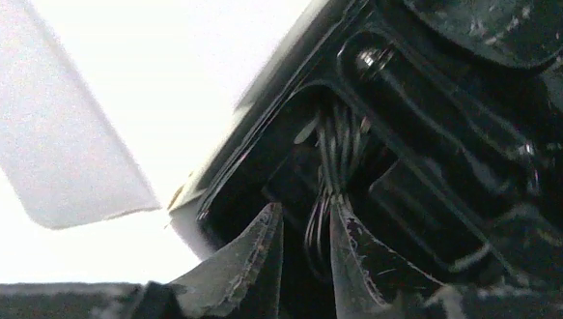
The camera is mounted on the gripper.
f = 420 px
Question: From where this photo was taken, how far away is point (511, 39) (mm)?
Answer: ~149 millimetres

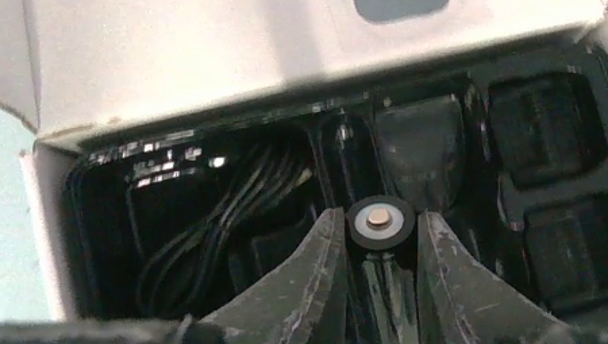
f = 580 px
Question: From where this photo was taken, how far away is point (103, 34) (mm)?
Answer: ~261 millimetres

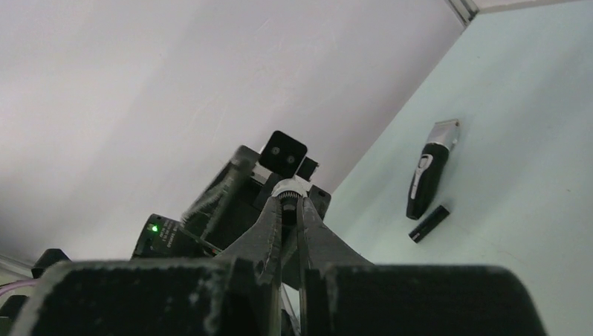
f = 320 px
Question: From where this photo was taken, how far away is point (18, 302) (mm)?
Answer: ~363 millimetres

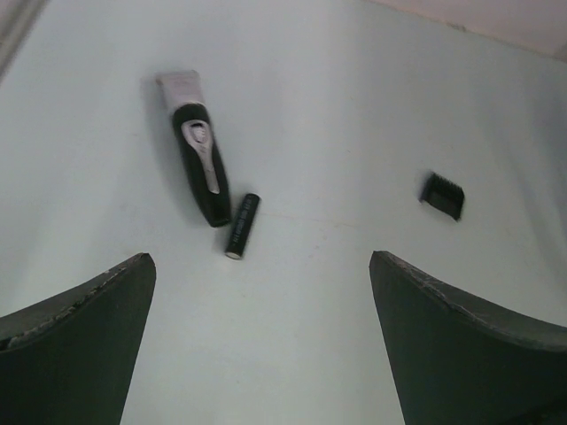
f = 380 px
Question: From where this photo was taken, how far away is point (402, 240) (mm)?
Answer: ~418 millimetres

